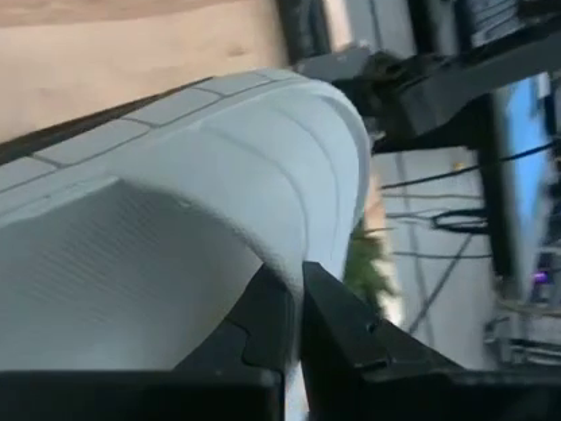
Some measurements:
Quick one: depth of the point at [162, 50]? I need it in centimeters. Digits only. 38.9
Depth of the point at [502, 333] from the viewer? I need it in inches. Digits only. 172.3
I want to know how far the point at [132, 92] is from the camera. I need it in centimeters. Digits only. 36.4
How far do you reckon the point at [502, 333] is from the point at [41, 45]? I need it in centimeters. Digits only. 485.4
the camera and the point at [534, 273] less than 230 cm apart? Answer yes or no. Yes.
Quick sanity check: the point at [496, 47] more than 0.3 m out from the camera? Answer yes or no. Yes.
